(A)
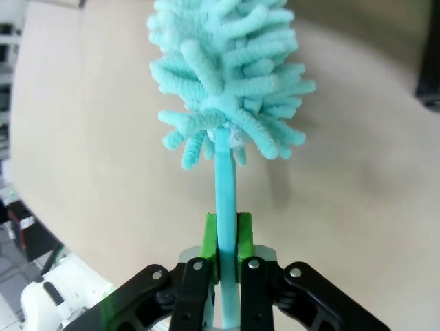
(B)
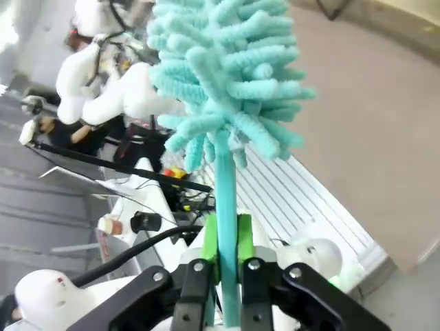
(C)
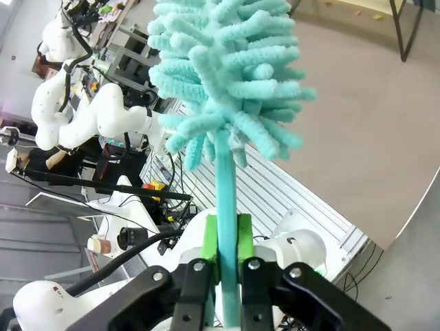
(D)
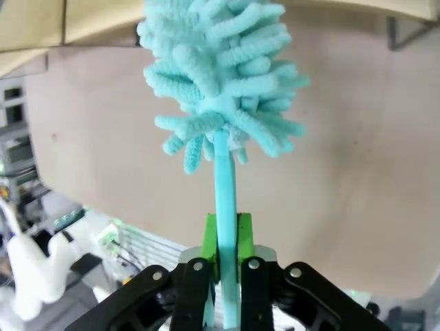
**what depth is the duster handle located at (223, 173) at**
about 11.5 cm

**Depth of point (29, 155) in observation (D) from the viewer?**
about 182.8 cm

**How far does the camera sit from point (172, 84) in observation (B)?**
about 10.0 cm

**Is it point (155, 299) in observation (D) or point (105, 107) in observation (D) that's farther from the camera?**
point (105, 107) in observation (D)

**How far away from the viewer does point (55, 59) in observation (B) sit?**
about 456.6 cm

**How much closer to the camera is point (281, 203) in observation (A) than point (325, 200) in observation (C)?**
31.4 cm

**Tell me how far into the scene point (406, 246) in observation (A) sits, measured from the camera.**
about 17.8 cm

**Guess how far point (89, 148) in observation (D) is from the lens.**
about 55.9 cm

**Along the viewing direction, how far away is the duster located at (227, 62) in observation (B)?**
about 9.1 cm

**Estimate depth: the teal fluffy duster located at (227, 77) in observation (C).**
about 9.3 cm

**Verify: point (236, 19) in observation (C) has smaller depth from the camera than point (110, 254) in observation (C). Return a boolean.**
true

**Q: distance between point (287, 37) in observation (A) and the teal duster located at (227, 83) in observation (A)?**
about 3.4 cm

